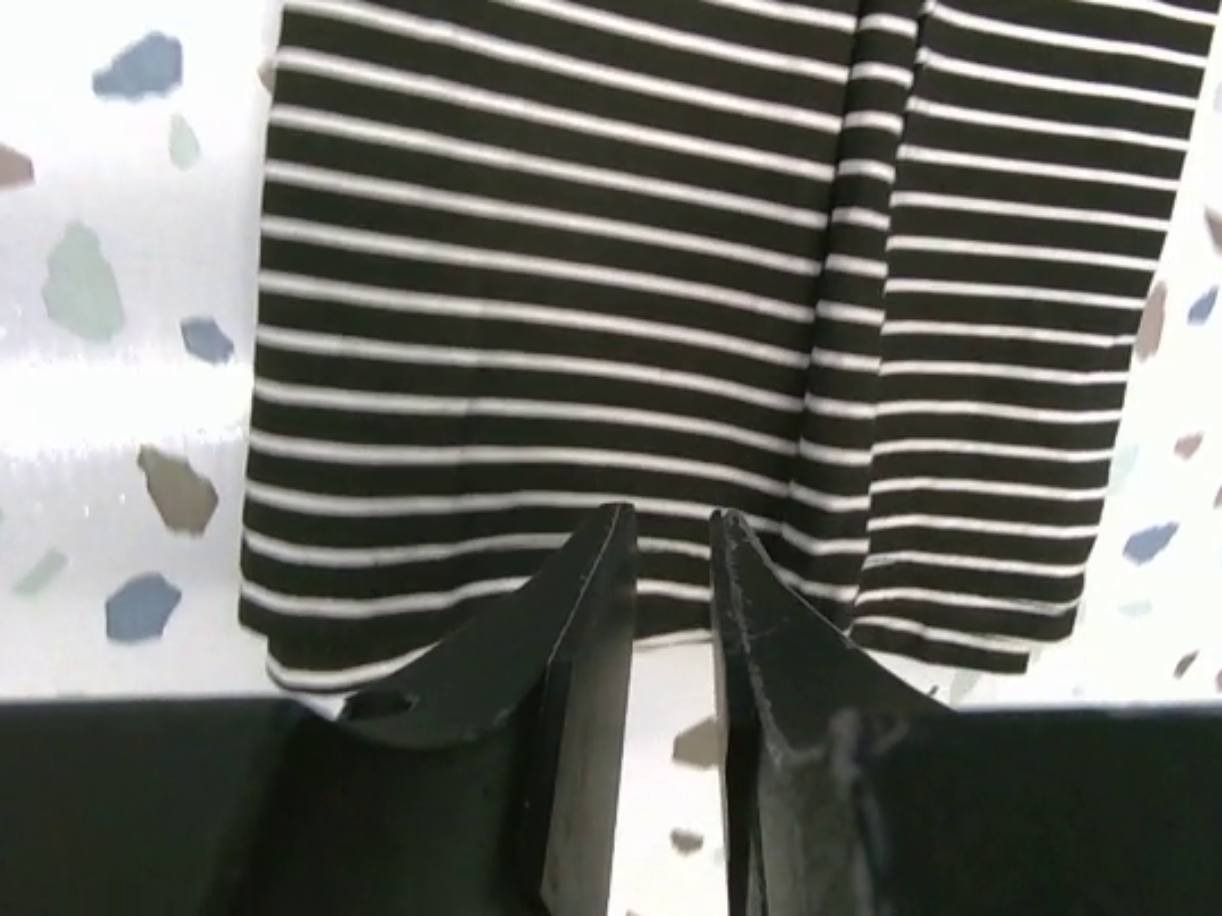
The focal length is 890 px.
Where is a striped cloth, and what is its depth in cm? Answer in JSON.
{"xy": [722, 166], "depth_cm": 18.4}
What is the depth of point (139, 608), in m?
0.175
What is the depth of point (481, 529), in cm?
18.5
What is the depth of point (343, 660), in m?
0.181
